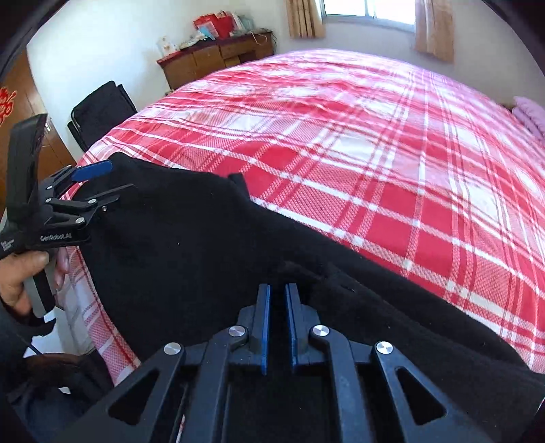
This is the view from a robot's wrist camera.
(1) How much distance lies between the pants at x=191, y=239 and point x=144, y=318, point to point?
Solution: 2.8 inches
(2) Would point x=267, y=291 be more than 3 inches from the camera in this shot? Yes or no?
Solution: yes
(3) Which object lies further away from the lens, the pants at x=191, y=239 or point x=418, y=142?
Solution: point x=418, y=142
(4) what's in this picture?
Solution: a dark piece of clothing is spread out on a bed with a red and white plaid cover, with gripper jaws in front and another hand-held gripper on the left.
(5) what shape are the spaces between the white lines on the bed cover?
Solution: squares and rectangles
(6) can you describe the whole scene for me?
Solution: it's a bedroom with a bed covered in red and white plaid fabric and a dark garment lying across it. a hand on the left holds a black gripper device near the garment, and another gripper's jaws poke in from the bottom. behind the bed there's a wooden piece of furniture with some things on top, a black chair and a window with light curtains.
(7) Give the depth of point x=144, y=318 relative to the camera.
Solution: 4.7 inches
